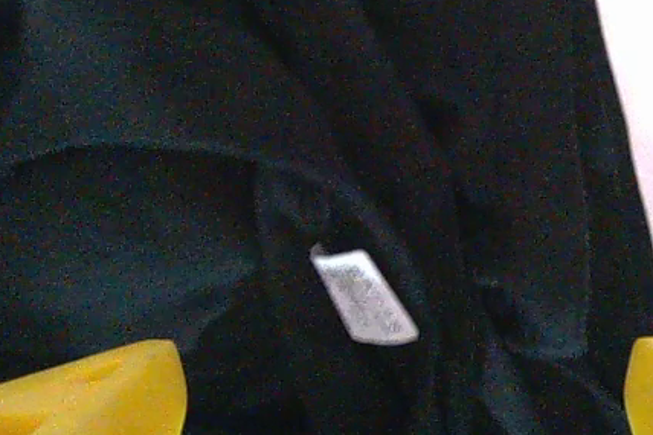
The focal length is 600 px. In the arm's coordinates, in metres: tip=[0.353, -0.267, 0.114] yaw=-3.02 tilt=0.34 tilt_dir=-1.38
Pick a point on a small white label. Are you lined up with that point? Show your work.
Small white label: at (363, 298)
Where the gripper would land: (408, 281)
Offset right in the image ≈ -0.011 m
Offset up in the image ≈ -0.006 m
Image right, in the arm's axes = (cos(yaw), sin(yaw)) = (cos(-3.02), sin(-3.02)) = (-0.993, -0.121)
Image up, in the arm's axes = (-sin(yaw), cos(yaw)) = (0.121, -0.993)
Move = offset right × image right + offset up × image up = -0.011 × (-0.993, -0.121) + (-0.006) × (0.121, -0.993) = (0.010, 0.007) m
Goal = tip + move = (0.353, -0.267) + (0.010, 0.007) = (0.363, -0.260) m
Distance to move = √(0.010² + 0.007²) = 0.012 m
Lined up (within 0.02 m)? 0.012 < 0.02, so yes
